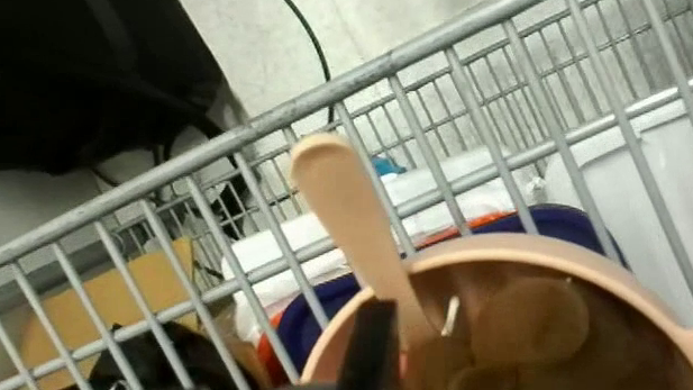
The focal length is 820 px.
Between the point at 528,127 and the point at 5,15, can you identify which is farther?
the point at 528,127

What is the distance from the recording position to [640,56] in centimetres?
85.2

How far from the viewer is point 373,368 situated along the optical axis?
127 mm

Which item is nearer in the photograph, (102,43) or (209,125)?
(102,43)

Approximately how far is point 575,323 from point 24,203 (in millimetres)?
879

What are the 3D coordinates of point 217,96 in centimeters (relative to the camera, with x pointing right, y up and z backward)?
(-14.9, 11.6, -102.4)

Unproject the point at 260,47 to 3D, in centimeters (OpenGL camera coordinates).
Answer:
(-10.2, 17.9, -105.3)

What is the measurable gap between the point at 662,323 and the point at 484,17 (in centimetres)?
10.7

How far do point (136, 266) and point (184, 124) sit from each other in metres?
0.23

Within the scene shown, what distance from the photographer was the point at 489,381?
20.5 centimetres

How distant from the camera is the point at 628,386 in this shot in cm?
20.8

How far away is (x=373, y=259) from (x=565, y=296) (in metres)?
0.05

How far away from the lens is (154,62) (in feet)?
3.08

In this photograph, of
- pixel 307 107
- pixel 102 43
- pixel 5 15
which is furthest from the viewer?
pixel 102 43

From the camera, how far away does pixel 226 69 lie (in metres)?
1.07

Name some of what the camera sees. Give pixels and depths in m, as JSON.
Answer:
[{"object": "peach handle", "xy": [340, 198], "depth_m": 0.191}, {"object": "brown doll", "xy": [598, 372], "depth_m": 0.205}]

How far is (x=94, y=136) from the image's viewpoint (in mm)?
898

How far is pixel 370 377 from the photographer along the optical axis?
125 millimetres
